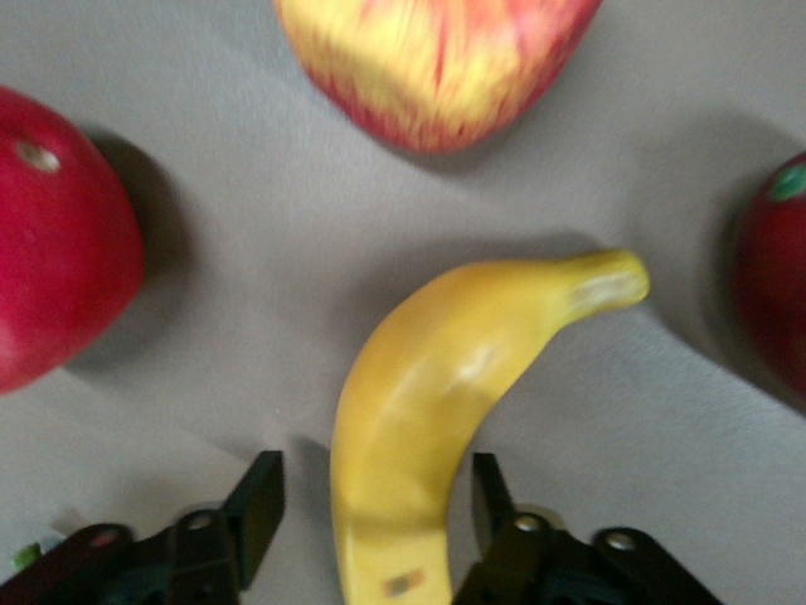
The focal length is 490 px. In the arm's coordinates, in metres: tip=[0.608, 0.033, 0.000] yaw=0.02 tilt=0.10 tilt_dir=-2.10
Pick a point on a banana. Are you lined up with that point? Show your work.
Banana: at (428, 402)
Spot straight below the gripper: (376, 492)
Gap right in the picture ≈ 0.019 m
Gap up in the picture ≈ 0.046 m
Picture right, in the arm's axes = (cos(yaw), sin(yaw)) = (cos(0.02), sin(0.02)) = (1.000, 0.020)
Picture up, in the arm's axes = (-sin(yaw), cos(yaw)) = (-0.020, 1.000)
Move = gap right × picture right + gap up × picture up = 0.019 × (1.000, 0.020) + 0.046 × (-0.020, 1.000) = (0.018, 0.046) m
Target = tip + move = (0.608, 0.033) + (0.018, 0.046) = (0.626, 0.079) m
Distance to move = √(0.018² + 0.046²) = 0.049 m
Lined up (within 0.02 m)? 0.049 ≥ 0.02, so no
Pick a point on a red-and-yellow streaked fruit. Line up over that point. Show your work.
Red-and-yellow streaked fruit: at (435, 64)
Spot straight below the gripper: (376, 492)
Gap right in the picture ≈ 0.021 m
Gap up in the picture ≈ 0.116 m
Picture right, in the arm's axes = (cos(yaw), sin(yaw)) = (cos(0.02), sin(0.02)) = (1.000, 0.020)
Picture up, in the arm's axes = (-sin(yaw), cos(yaw)) = (-0.020, 1.000)
Move = gap right × picture right + gap up × picture up = 0.021 × (1.000, 0.020) + 0.116 × (-0.020, 1.000) = (0.019, 0.116) m
Target = tip + move = (0.608, 0.033) + (0.019, 0.116) = (0.627, 0.149) m
Distance to move = √(0.019² + 0.116²) = 0.118 m
Lined up already (within 0.02 m)? 0.118 ≥ 0.02, so no
